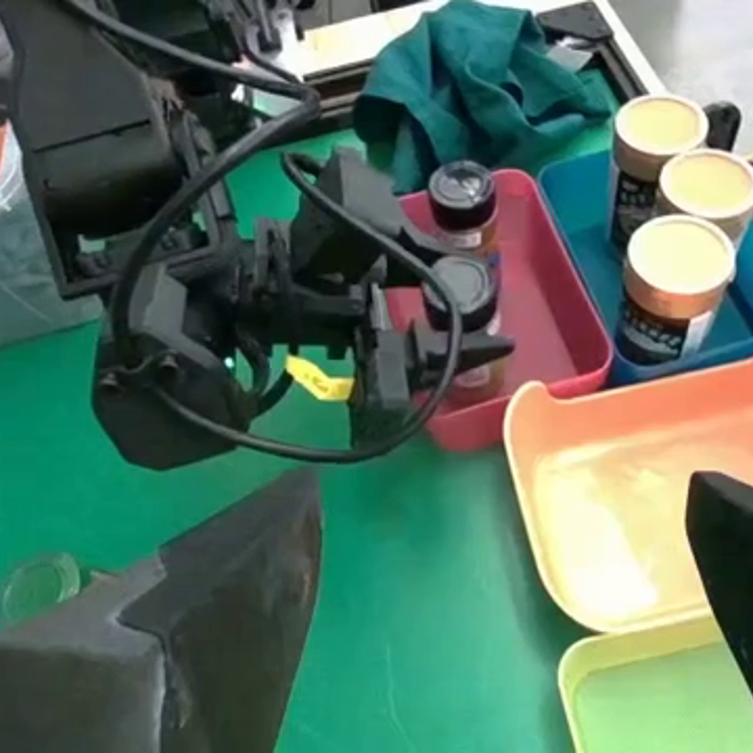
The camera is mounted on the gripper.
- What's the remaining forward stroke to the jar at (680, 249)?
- 29.3 centimetres
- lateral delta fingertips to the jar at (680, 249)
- right by 12.2 centimetres
